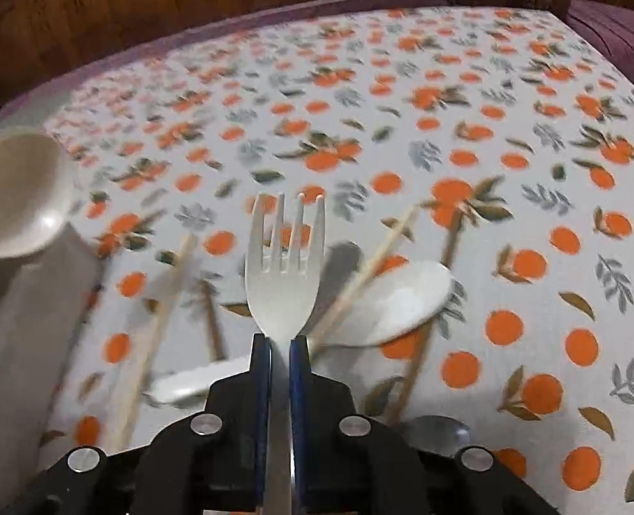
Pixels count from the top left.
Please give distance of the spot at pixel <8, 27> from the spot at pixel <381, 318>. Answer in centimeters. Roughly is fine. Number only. 196
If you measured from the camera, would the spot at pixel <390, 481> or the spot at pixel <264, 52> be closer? spot at pixel <390, 481>
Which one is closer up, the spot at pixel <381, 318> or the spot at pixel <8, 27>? spot at pixel <381, 318>
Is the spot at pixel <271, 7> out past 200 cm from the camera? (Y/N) N
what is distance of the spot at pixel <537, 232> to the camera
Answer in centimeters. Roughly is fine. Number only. 21
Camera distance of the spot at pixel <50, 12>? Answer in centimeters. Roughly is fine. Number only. 108
